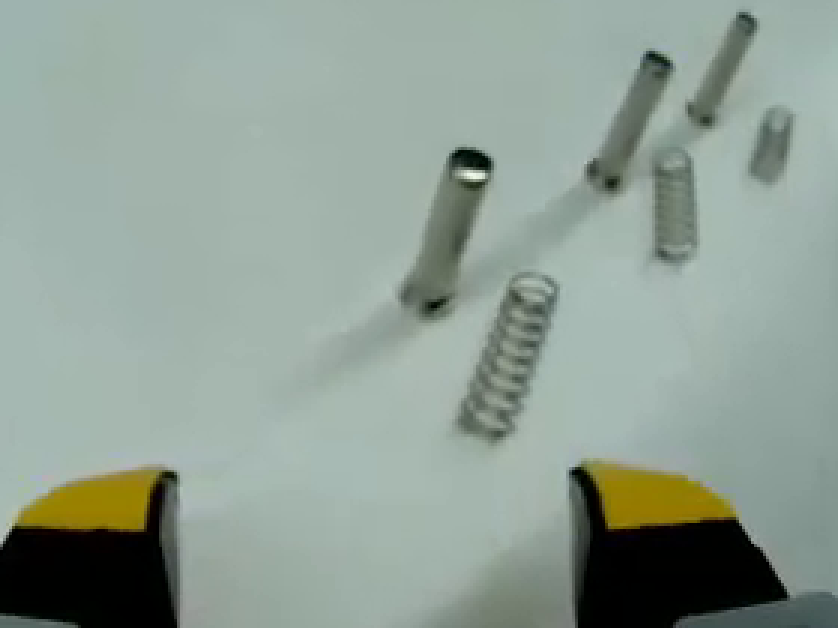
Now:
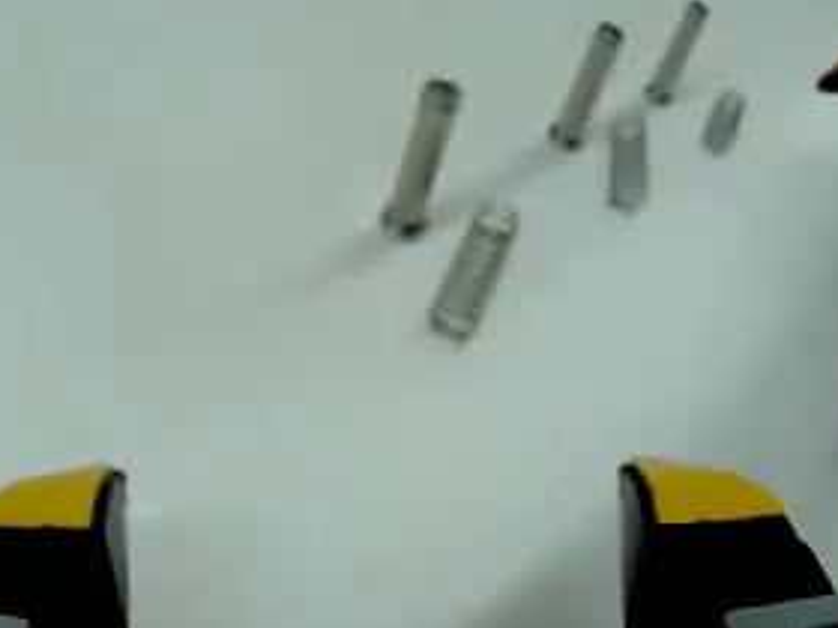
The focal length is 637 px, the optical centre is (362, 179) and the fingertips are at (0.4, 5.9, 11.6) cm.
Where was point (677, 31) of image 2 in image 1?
[723, 47]
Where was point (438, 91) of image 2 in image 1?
[465, 161]
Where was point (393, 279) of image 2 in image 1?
[417, 367]
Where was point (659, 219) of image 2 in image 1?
[709, 267]
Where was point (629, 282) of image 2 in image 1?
[680, 349]
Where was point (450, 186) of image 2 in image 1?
[480, 253]
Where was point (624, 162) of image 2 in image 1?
[670, 204]
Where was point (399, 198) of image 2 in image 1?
[422, 272]
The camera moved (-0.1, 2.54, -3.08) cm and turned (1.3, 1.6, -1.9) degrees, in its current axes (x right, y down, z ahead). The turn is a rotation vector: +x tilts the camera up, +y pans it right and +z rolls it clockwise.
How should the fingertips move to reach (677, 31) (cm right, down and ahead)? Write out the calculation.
Same point in image 1: (723, 47)
Lens distortion: large, but it mostly cancels out here
With the camera's turn undone = (723, 47) rotated by (-1.3, -1.6, 1.9) degrees = (702, 75)
Shift in y = 75 - 31 = 44 px
Pixels from centre = 75 - 179 = -104 px
Depth = (focal length * move down - pixels from centre * move ahead) / shift = (637 * 2.54 - (-104) * (-3.08)) / 44 = (1617.98 - 320.32) / 44 = 1297.66 / 44 = 29.5 cm
Right of the camera ~ 16.3 cm
Down from the camera ~ -7.7 cm
Offset = (right, down, depth) - fingertips = (16.3, -7.7, 29.5) - (0.4, 5.9, 11.6) = (15.9, -13.6, 17.9) cm
Between the fingers? no
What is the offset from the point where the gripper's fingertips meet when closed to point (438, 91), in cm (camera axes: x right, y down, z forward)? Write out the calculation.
Same point in image 1: (465, 161)
Lens distortion: small
With the camera's turn undone = (465, 161) rotated by (-1.3, -1.6, 1.9) degrees = (447, 179)
Shift in y = 179 - 91 = 88 px
Pixels from centre = 179 - 179 = 0 px
Depth = (focal length * move down - pixels from centre * move ahead) / shift = (637 * 2.54 - 0 * (-3.08)) / 88 = (1617.98 - 0) / 88 = 1617.98 / 88 = 18.4 cm
Right of the camera = (x - centre x) * depth / focal length = (438 - 362) * 18.4 / 637 = 2.2 cm
Down from the camera = (y - centre y) * depth / focal length = (91 - 179) * 18.4 / 637 = -2.5 cm
Offset = (right, down, depth) - fingertips = (2.2, -2.5, 18.4) - (0.4, 5.9, 11.6) = (1.8, -8.4, 6.8) cm
Between the fingers? no
